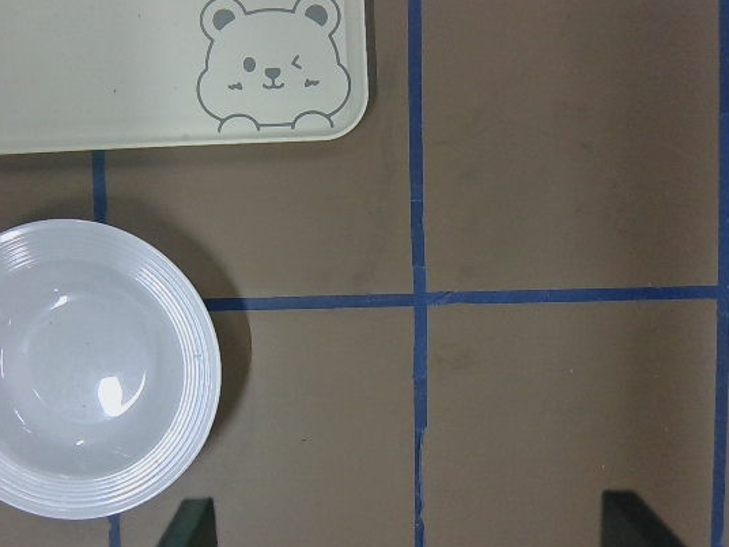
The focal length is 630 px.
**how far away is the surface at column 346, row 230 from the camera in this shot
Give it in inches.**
The surface at column 346, row 230 sits about 19 in away.

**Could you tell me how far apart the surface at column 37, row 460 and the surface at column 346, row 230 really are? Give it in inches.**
approx 12 in

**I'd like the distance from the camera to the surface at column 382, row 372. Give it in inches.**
I'd estimate 20 in.

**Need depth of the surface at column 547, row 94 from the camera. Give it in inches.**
It's roughly 19 in from the lens.

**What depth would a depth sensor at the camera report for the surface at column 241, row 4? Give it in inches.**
That's 19 in.

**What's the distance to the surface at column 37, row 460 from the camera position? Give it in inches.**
I'd estimate 19 in.

